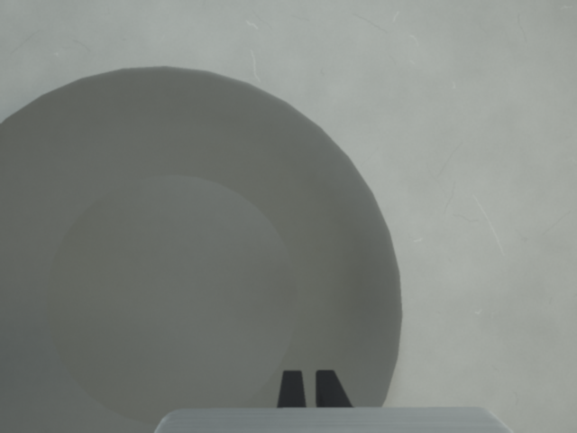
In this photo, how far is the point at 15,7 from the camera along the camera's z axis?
193 mm

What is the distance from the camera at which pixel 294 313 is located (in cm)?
18.9

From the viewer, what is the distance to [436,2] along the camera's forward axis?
0.195 meters

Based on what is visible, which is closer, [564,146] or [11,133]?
[11,133]

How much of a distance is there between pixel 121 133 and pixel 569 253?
24.5 centimetres

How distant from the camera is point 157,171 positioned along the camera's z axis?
0.618 feet

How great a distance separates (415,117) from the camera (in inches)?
7.67

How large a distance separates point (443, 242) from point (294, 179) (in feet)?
0.290

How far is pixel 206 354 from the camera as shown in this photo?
189 mm

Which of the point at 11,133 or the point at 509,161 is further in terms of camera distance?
the point at 509,161

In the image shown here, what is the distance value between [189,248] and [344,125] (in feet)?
0.347

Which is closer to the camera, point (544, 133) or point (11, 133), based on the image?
point (11, 133)

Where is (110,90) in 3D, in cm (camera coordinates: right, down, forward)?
(-8.5, -6.0, 17.1)

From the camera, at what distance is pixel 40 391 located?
0.600 ft

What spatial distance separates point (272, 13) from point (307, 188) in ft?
0.324

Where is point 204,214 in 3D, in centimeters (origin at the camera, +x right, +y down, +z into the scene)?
(-4.4, -0.1, 18.9)

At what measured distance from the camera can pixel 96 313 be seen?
188mm
